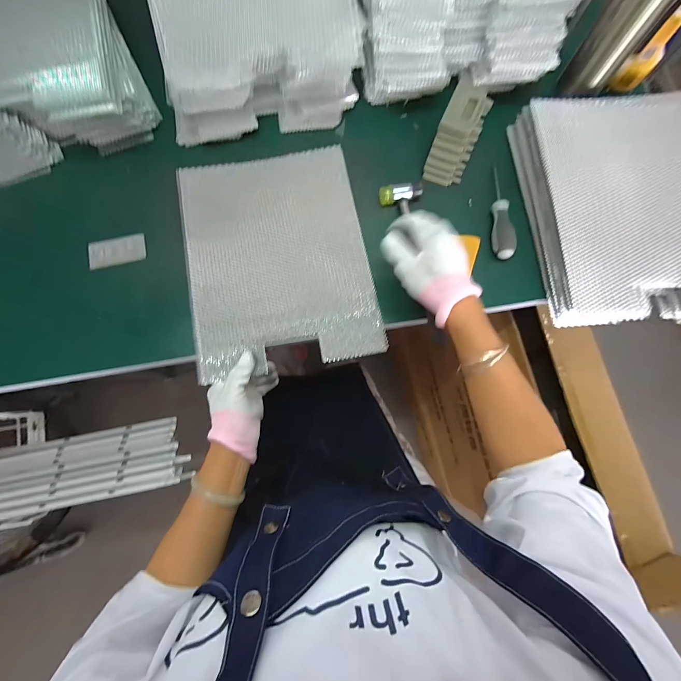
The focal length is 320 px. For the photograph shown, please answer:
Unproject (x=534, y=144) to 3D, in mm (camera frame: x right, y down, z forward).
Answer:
(280, -283, 460)

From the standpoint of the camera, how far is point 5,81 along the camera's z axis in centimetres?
53.8

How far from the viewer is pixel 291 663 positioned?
0.19m

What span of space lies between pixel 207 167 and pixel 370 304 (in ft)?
1.07

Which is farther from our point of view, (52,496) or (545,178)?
(52,496)

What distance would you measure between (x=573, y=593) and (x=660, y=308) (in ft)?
1.47

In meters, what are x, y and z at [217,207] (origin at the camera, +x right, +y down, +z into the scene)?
(-0.178, -0.193, 0.462)

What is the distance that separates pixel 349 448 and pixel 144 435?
367mm

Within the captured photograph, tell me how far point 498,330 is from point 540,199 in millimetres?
200

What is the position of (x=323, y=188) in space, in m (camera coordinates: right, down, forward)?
(-0.026, -0.230, 0.483)

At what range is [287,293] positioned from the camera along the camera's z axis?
450 millimetres

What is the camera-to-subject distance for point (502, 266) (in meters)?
0.47

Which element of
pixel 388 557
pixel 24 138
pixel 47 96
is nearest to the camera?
pixel 388 557

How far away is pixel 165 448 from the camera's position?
1.801 ft

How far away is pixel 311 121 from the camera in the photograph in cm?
50.9

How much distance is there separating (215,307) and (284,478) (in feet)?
1.02

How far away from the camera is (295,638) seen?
20.7cm

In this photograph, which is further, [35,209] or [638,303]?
[35,209]

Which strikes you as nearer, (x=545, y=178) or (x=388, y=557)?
(x=388, y=557)

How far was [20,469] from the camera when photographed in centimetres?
53.6

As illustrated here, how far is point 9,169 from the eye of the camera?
46.9 centimetres

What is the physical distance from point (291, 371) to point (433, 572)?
0.59 metres

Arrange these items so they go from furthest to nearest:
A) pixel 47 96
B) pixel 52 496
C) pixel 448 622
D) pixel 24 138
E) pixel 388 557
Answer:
pixel 52 496 > pixel 24 138 > pixel 47 96 > pixel 388 557 > pixel 448 622
